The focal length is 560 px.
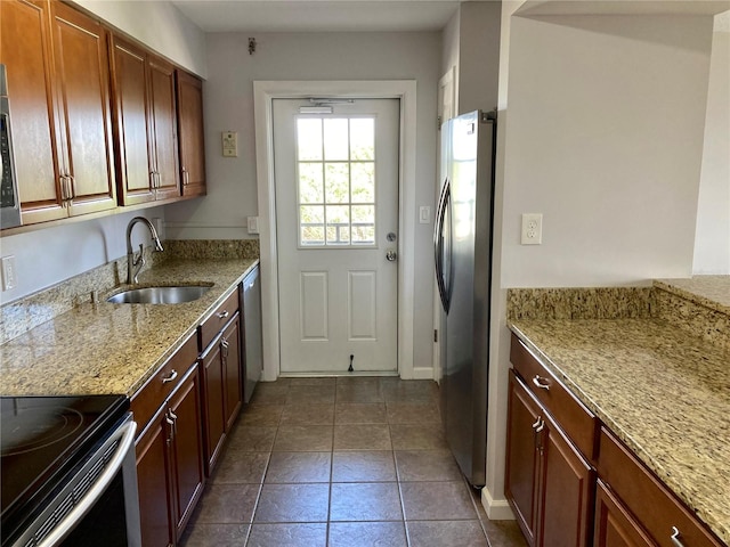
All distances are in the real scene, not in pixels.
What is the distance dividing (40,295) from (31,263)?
0.13 meters

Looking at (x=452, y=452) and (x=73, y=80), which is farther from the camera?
(x=452, y=452)

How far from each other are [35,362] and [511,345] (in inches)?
65.8

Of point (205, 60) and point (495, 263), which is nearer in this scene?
point (495, 263)

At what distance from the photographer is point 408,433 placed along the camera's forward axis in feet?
10.4

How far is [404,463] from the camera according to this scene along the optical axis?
2.85 metres

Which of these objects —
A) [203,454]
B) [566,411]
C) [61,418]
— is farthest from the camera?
[203,454]

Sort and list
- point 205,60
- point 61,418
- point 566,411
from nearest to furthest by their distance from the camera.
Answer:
point 61,418
point 566,411
point 205,60

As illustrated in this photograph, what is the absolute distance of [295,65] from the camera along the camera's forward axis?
3.58 metres

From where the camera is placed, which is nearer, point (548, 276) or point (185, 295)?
point (548, 276)

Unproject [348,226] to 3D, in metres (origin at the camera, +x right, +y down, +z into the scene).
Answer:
(-0.11, -0.33, 3.89)

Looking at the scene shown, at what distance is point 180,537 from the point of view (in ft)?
7.23

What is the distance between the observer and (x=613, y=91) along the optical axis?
2.07 m

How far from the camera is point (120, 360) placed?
68.8 inches

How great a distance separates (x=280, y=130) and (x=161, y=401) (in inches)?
92.6

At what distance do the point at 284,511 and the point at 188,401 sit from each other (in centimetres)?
68

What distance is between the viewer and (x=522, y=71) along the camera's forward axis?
205cm

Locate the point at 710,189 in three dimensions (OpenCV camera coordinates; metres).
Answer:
(2.09, -0.51, 3.41)

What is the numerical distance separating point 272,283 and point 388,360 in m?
1.02

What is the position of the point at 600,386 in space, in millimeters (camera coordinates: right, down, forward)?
(636, 306, 1516)

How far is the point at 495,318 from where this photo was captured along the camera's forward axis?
2.28 meters

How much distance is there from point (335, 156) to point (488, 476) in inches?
89.8

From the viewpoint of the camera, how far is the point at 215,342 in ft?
8.57
